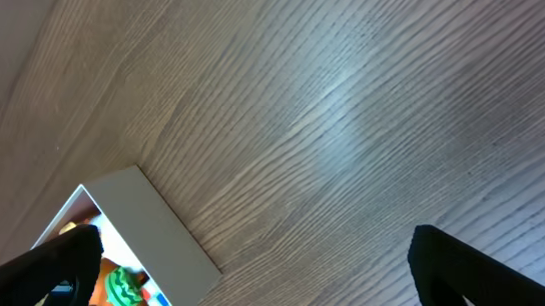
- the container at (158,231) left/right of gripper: Left.
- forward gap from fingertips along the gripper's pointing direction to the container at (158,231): 23.8 cm.
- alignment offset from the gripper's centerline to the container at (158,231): Left by 11.5 cm, down by 21.6 cm.
